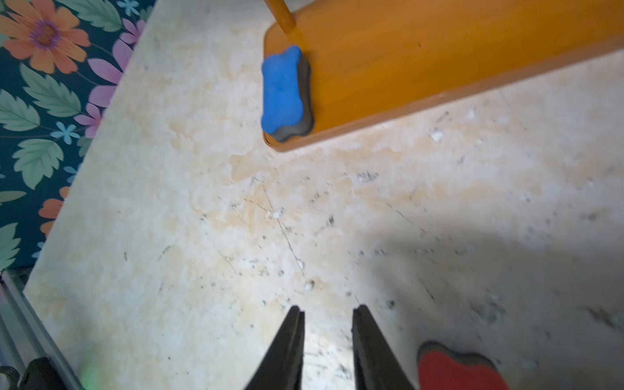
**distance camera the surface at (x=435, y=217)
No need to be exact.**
0.13m.

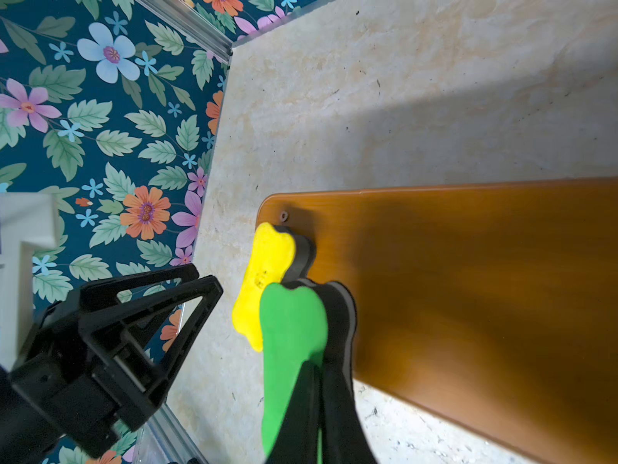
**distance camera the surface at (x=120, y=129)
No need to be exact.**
0.51m.

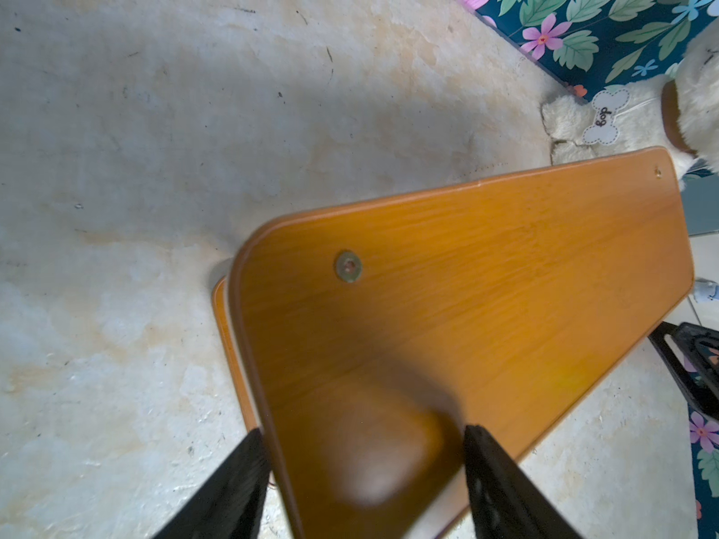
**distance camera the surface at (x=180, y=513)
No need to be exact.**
0.06m.

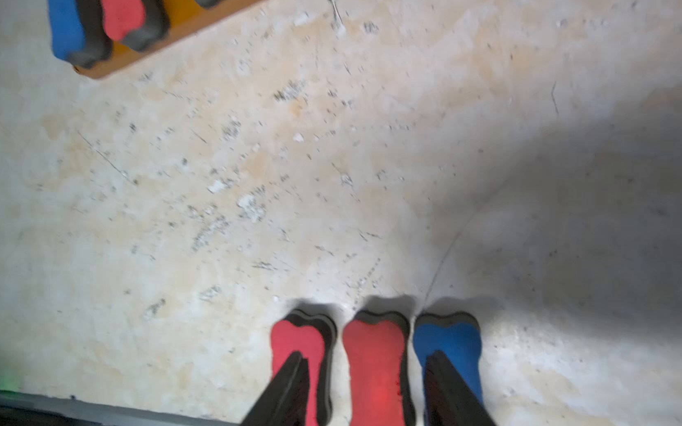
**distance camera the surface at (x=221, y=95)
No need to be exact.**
0.20m.

